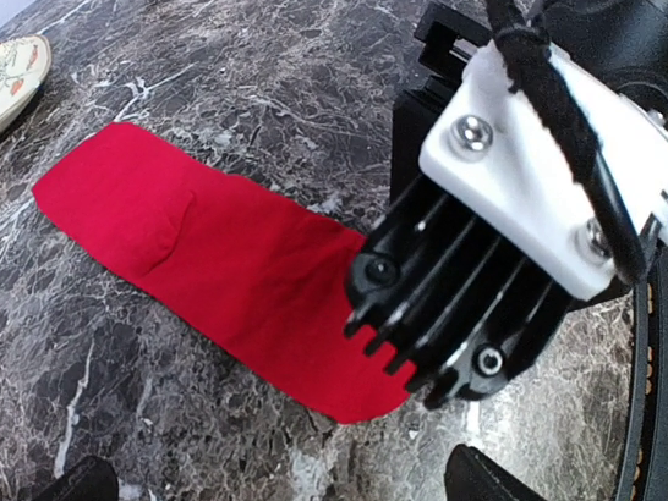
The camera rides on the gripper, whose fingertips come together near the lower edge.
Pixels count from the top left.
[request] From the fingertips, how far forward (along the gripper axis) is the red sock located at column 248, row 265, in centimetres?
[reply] 11.1 centimetres
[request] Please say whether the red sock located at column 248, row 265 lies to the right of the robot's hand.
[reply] no
